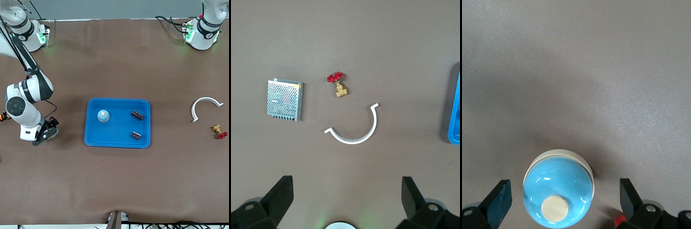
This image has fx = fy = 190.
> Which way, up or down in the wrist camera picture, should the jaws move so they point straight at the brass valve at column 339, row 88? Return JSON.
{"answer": "up"}
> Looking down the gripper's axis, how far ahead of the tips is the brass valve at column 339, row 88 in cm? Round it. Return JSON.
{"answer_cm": 42}
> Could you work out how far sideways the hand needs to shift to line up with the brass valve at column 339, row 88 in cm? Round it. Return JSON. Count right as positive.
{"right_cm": -5}
